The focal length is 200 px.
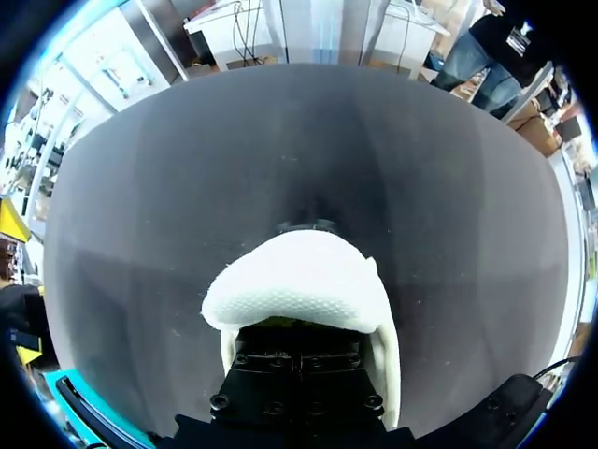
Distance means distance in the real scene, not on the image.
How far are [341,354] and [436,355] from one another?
161 millimetres

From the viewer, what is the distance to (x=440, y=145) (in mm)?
176

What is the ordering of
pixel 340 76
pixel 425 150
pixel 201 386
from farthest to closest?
pixel 340 76 > pixel 425 150 > pixel 201 386

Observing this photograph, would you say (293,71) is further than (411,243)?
Yes

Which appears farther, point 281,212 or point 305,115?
point 305,115

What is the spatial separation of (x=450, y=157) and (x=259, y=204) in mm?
226

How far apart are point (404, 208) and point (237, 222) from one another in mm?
153

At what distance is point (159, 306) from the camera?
160mm

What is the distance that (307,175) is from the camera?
17.6cm

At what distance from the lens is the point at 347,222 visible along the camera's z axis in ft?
0.544

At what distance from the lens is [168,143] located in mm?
199

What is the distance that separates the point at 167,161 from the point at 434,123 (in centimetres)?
33.8

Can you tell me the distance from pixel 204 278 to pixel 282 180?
0.381ft

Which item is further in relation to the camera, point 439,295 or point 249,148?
point 249,148

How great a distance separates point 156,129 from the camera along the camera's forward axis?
0.208 meters

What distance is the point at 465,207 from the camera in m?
0.160

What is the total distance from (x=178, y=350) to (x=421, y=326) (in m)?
0.243

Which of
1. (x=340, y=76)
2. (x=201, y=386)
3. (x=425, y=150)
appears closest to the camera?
(x=201, y=386)

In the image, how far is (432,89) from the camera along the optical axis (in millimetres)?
197

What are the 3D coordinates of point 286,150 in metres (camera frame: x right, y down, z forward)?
(-0.011, -0.077, 0.183)

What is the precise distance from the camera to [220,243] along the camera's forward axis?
169mm

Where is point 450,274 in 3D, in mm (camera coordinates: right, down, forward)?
(152, 45, 149)

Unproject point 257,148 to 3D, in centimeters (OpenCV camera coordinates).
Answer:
(-4.1, -8.2, 18.6)
